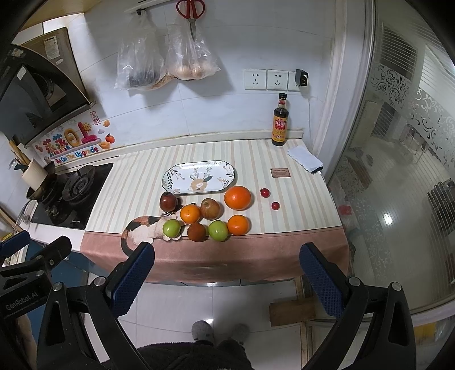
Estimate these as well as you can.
### Which way would a fan aimed from the brown fruit @ 210,210 at the dark sauce bottle @ 280,113 push the air, left or right as seen by the camera?
right

### Scanning the photo from top to bottom, which of the brown fruit @ 210,210 or the dark sauce bottle @ 280,113 would you reach last?
the brown fruit

### To carry the brown fruit @ 210,210 over to the dark sauce bottle @ 280,113, should the arm head toward the left side of the frame?
no

